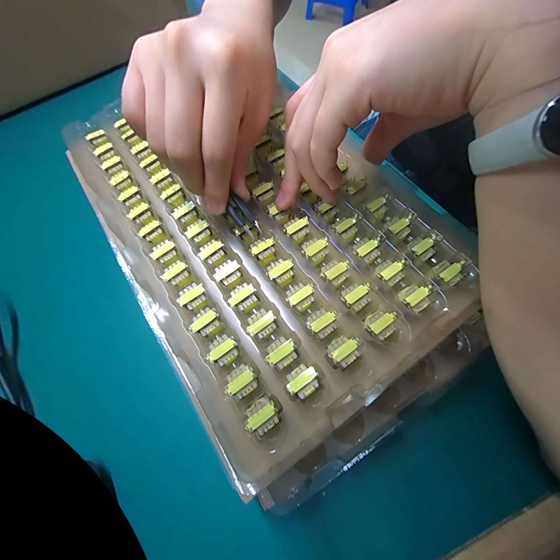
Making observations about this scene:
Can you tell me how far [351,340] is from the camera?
162mm

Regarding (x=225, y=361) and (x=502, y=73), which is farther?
(x=225, y=361)

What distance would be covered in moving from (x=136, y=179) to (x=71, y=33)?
0.942ft

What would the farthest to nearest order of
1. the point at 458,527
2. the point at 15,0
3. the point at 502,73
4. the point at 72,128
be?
the point at 15,0
the point at 72,128
the point at 458,527
the point at 502,73

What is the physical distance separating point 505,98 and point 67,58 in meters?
0.506

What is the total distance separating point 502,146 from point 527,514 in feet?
0.707

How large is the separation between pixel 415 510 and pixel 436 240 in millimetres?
182

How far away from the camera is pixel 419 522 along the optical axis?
16.8 centimetres

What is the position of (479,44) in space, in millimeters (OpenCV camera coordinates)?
(74, -87, 96)

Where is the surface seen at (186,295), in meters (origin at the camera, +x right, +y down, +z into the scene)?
(-0.066, 0.011, 0.183)

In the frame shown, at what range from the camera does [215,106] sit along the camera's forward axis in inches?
5.42

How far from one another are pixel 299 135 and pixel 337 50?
0.041 meters

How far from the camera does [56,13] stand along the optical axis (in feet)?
1.037

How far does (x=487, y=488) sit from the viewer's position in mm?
170

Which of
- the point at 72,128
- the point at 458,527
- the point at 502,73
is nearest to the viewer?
the point at 502,73

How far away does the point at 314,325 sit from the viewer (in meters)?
0.167

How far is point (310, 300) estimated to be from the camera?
0.584 ft

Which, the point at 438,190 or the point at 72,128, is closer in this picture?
the point at 72,128

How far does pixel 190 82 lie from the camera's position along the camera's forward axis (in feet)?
0.438

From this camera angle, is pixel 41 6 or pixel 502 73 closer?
pixel 502 73

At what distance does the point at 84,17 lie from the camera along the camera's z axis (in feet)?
1.086

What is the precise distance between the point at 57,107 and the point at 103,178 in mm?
285

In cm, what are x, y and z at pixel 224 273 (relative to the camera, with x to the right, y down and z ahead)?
(-4.0, -0.5, 18.7)
